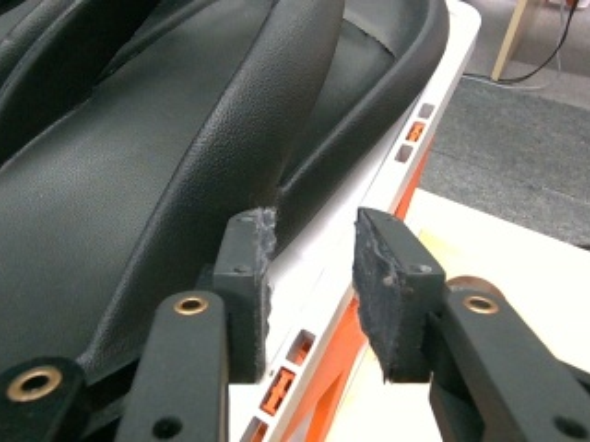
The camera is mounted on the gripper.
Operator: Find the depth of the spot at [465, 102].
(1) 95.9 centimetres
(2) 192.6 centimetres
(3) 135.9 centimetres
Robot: 3
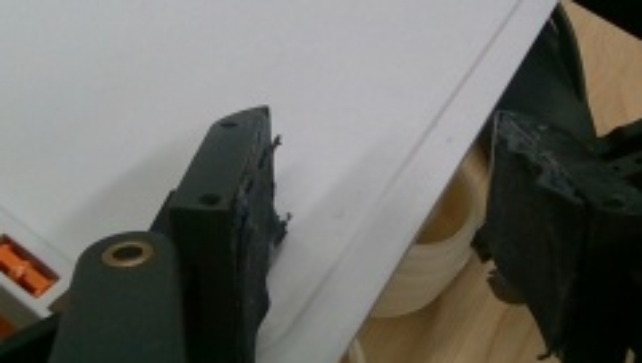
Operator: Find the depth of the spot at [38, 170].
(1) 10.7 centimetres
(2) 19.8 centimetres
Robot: 1
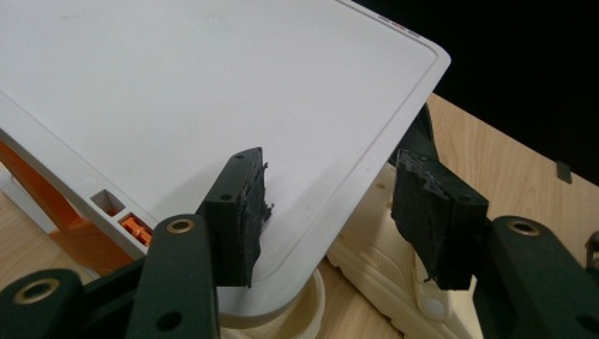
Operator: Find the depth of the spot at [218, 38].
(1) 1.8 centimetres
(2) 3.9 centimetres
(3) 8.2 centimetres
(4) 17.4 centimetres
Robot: 4
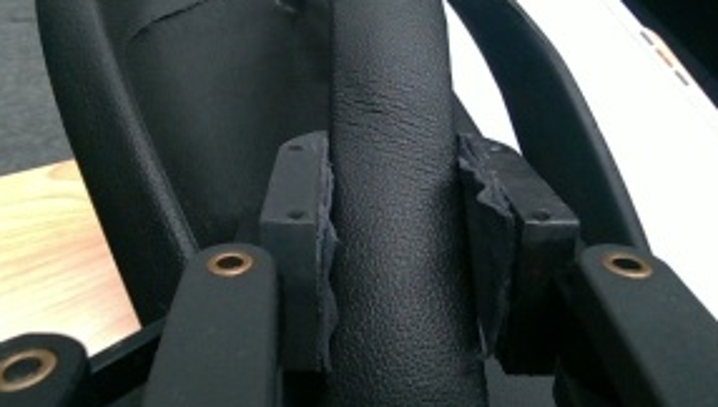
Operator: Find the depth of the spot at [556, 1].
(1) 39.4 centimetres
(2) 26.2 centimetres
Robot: 2
